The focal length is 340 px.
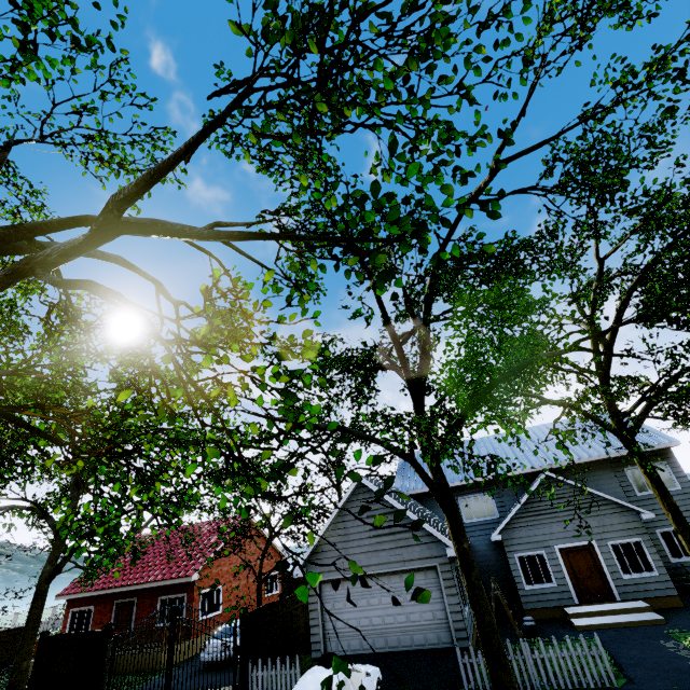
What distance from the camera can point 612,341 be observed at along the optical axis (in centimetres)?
1390

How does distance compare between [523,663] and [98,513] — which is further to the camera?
[523,663]

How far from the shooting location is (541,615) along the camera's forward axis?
1531 centimetres

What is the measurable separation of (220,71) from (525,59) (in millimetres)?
5938

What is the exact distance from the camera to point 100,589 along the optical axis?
69.3ft

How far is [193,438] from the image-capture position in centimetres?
2420

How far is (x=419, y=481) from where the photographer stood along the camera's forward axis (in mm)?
22359

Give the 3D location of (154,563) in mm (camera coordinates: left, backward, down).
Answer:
(12350, -22391, 14169)

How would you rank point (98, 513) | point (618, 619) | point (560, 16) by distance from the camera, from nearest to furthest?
1. point (98, 513)
2. point (560, 16)
3. point (618, 619)

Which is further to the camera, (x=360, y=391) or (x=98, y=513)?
(x=360, y=391)

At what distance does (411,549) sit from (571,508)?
869cm

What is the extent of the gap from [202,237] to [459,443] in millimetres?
6026

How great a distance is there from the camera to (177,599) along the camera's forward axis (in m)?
19.9

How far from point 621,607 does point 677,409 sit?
932cm

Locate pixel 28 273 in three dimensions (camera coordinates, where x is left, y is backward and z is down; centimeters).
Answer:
(328, -358, -74)

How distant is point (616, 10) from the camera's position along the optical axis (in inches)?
264

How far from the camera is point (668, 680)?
905 centimetres

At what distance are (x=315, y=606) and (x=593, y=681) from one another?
9354 millimetres

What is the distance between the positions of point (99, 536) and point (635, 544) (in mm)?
20226

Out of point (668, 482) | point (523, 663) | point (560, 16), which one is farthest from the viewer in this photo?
point (668, 482)

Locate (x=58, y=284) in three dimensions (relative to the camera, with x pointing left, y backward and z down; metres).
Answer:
(2.70, -3.25, -0.57)

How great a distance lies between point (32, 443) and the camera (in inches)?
188

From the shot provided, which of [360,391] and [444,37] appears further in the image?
[360,391]
